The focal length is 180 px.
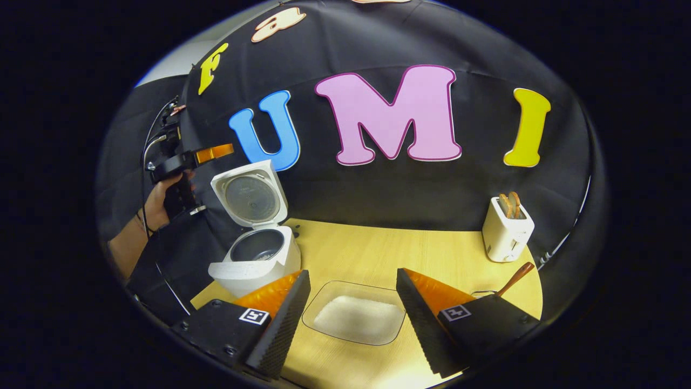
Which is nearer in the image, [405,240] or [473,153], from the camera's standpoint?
[473,153]

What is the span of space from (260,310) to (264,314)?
0.049ft

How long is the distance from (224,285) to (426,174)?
70.6 centimetres

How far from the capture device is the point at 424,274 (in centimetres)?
47.6

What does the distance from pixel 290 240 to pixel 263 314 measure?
48.4 cm

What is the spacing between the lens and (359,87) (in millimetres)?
355

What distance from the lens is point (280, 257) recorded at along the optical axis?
1.452ft

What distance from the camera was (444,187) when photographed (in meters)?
0.50

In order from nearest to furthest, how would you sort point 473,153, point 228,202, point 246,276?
point 246,276
point 473,153
point 228,202

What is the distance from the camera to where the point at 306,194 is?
700 millimetres

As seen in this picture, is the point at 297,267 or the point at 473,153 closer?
the point at 473,153

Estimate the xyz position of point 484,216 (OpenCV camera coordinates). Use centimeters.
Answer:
(54.7, 7.8, 52.4)

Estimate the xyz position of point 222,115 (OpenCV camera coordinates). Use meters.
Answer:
(-0.506, -0.387, 0.487)

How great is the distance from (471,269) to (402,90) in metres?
0.65

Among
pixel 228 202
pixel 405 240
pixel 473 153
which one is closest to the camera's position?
pixel 473 153

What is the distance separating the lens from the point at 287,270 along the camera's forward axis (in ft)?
1.41

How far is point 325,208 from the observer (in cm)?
73.2

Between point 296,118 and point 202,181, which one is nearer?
point 296,118

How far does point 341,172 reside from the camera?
0.57m

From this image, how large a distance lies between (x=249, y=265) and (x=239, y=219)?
284 millimetres

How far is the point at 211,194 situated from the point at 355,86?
0.89 metres

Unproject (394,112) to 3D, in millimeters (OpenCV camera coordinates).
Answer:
(122, -253, 383)

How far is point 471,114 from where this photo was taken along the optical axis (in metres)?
0.32
